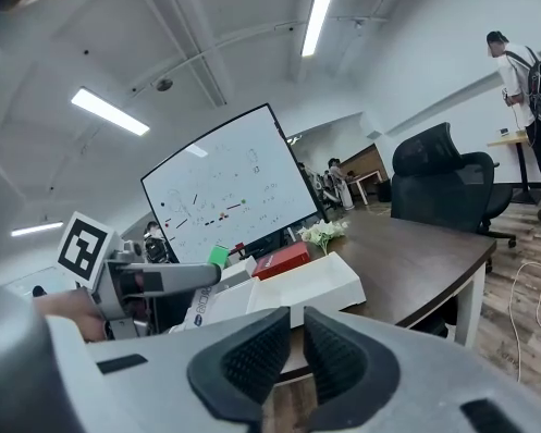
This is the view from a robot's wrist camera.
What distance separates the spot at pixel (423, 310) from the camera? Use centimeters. 17.8 centimeters
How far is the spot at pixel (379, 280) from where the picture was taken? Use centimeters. 30.2 centimeters
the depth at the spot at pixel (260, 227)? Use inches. 46.8 inches
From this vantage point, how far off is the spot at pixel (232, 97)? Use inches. 123.3 inches
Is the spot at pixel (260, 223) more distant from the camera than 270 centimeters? No
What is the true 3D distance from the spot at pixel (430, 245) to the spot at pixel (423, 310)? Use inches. 8.0 inches
